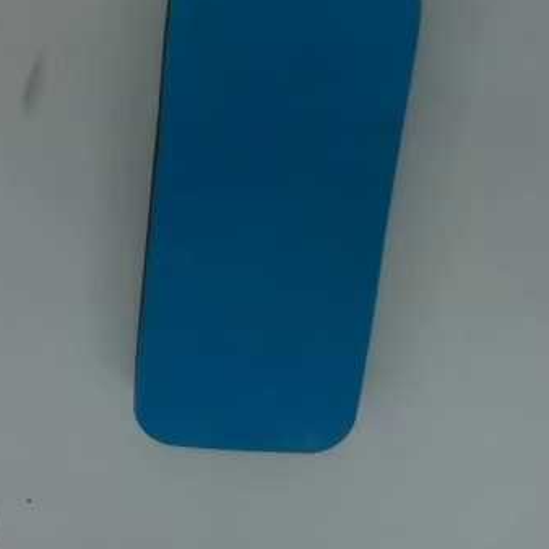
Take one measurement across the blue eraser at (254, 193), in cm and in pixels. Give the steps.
Actual span ≈ 4.9 cm
Edge pixels: (152, 184), (389, 207)
Span in pixels = √((389 - 152)² + (207 - 184)²) = 238 px
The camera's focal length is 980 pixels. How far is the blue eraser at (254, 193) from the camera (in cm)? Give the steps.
Distance from the camera = focal length · actual span / span in pixels = 980 · 4.9 / 238 = 20.2 cm
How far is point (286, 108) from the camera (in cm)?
19.2
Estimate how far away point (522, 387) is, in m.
0.233
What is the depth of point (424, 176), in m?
0.215
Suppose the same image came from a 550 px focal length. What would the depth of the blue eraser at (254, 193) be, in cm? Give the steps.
Distance from the camera = focal length · actual span / span in pixels = 550 · 4.9 / 238 = 11.3 cm
